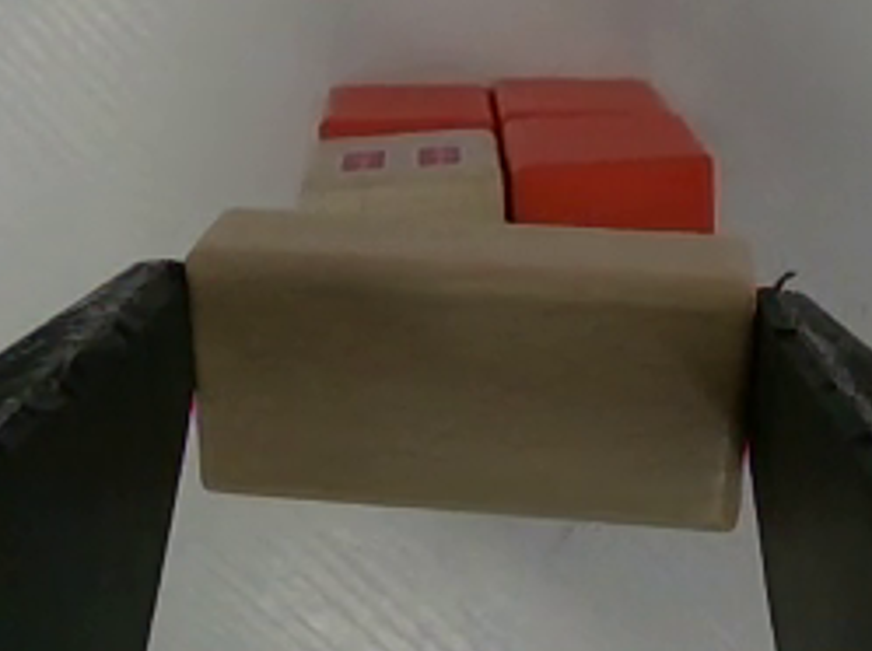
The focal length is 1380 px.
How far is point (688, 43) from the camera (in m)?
0.259
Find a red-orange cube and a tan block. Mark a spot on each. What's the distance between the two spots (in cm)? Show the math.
Red-orange cube: at (583, 169), depth ≈ 20.4 cm
Tan block: at (450, 369), depth ≈ 14.7 cm
Gap across the image ≈ 2.7 cm
Depth gap = 20.4 − 14.7 = 5.7 cm
Distance = √(gap across the image² + depth gap²) = √(2.7² + 5.7²) = 6.3 cm
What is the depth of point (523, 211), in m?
0.204
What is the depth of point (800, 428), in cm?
11.9
